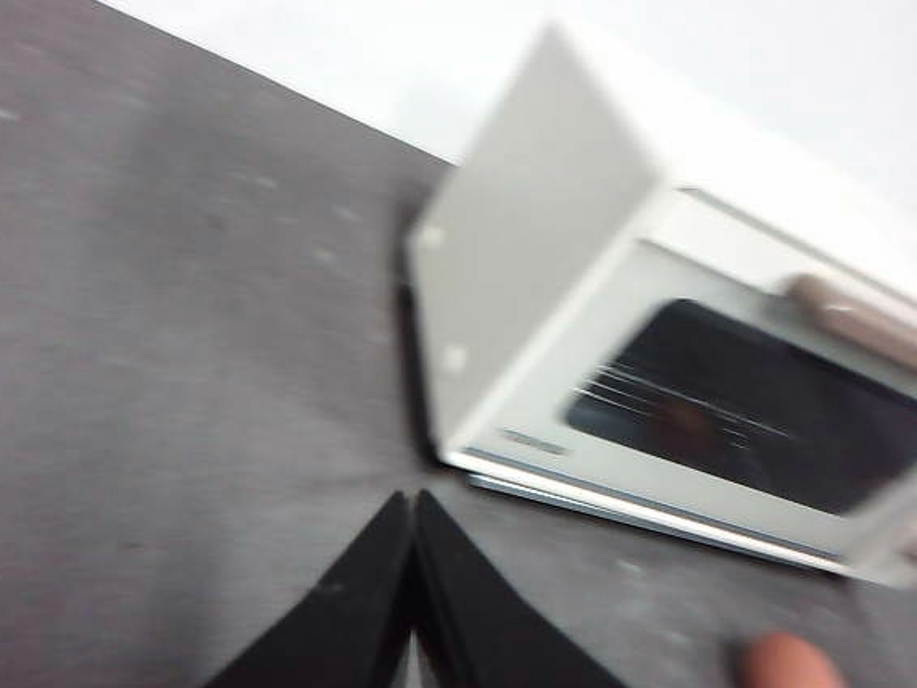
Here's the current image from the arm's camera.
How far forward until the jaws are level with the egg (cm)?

19 centimetres

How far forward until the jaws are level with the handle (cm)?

17 centimetres

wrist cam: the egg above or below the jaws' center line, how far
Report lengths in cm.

Down by 23 centimetres

